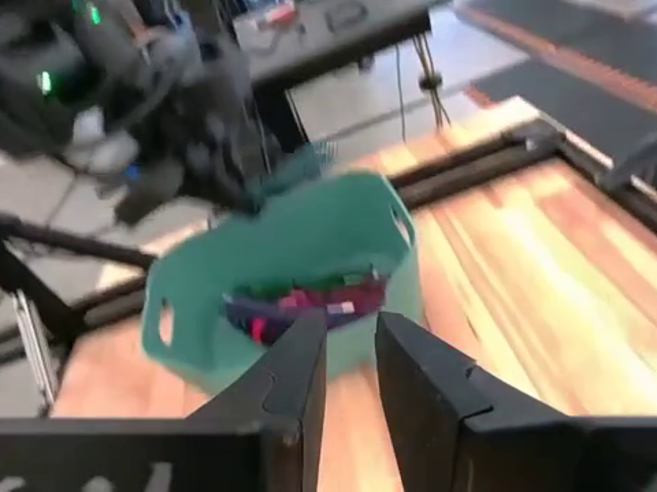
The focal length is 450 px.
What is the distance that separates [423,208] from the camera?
0.597 meters

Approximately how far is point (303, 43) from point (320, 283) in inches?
21.19

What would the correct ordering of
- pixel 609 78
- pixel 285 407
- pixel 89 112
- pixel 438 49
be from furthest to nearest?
pixel 438 49 → pixel 609 78 → pixel 89 112 → pixel 285 407

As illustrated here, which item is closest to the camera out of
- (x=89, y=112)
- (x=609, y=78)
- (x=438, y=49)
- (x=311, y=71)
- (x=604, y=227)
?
(x=89, y=112)

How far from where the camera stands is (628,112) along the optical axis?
198.1 centimetres

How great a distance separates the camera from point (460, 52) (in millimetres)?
3066

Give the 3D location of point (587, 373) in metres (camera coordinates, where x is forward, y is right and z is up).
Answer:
(0.372, 0.215, -0.106)

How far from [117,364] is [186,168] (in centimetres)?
36.3

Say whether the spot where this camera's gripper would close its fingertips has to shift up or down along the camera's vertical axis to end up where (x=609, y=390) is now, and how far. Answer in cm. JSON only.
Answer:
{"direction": "down", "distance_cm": 9.6}

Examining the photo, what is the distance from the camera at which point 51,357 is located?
59.3cm

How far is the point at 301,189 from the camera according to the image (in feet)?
1.636

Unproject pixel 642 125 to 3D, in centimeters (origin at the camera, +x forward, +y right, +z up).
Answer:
(189.1, 131.8, 50.9)

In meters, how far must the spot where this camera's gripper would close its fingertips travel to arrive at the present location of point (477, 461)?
0.053

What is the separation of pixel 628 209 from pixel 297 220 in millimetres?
358

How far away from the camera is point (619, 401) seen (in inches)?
13.73

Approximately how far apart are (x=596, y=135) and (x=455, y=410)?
2.245 meters

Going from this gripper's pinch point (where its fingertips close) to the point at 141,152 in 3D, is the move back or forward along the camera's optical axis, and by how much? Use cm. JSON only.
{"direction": "forward", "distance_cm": 21.3}

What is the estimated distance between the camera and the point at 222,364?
506 millimetres

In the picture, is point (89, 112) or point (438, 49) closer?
point (89, 112)

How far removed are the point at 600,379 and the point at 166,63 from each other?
41.9 centimetres

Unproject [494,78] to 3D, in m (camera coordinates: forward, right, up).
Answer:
(2.637, 0.978, 0.989)

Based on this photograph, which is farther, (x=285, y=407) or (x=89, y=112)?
(x=89, y=112)

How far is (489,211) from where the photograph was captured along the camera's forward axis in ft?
1.813

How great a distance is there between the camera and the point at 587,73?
7.671 ft

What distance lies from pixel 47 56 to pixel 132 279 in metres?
0.469

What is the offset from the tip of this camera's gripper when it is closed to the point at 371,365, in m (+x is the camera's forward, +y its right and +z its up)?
(0.334, 0.036, -0.101)
